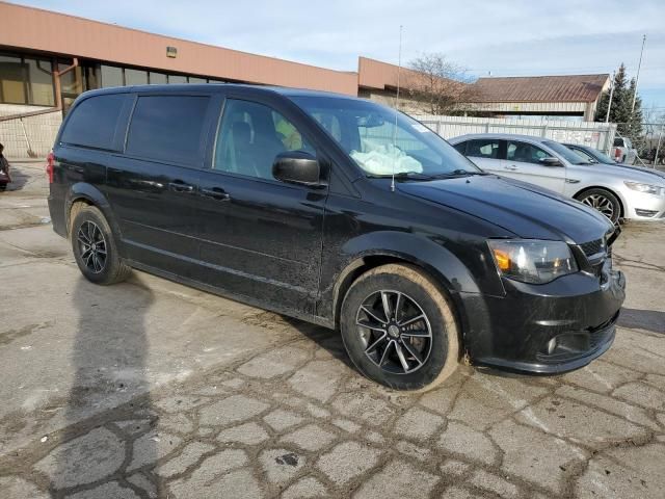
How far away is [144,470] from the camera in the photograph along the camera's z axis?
233 cm

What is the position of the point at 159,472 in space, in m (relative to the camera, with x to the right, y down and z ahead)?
(-0.79, 1.02, 2.32)

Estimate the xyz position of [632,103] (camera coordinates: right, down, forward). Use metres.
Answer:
(26.15, -12.73, 44.19)

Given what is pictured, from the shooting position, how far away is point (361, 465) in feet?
7.89

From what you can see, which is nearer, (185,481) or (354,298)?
(185,481)

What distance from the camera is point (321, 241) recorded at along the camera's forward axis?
3188mm

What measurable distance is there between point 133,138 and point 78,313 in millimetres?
1543

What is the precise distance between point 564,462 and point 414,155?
2205mm

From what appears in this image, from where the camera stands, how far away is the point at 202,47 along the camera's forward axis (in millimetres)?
22922

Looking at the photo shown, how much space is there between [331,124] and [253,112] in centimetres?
60

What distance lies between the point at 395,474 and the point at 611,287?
168 cm

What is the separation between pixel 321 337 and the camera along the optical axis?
153 inches

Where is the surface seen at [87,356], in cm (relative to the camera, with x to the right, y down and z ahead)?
(-167, 73, 346)

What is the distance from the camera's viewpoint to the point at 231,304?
455 cm

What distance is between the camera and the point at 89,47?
19.7m

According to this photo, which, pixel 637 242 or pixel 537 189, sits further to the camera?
pixel 637 242

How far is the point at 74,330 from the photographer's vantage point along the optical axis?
3879 millimetres

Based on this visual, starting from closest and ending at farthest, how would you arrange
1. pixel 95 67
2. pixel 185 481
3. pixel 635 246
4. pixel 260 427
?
pixel 185 481
pixel 260 427
pixel 635 246
pixel 95 67

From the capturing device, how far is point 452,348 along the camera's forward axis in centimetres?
281

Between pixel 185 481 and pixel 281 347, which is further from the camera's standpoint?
pixel 281 347

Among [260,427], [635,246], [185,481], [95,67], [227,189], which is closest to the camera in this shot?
[185,481]

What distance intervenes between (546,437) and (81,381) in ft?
8.92

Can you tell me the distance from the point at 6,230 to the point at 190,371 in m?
5.78
